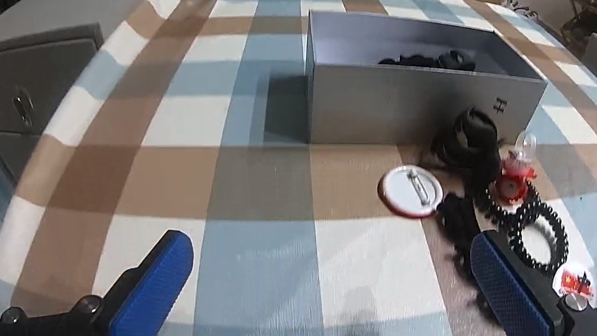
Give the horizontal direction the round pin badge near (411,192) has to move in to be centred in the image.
left
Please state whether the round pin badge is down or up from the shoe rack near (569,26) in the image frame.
down
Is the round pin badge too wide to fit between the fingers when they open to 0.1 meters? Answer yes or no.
no
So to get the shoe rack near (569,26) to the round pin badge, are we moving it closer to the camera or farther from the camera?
closer
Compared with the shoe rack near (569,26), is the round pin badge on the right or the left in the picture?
left
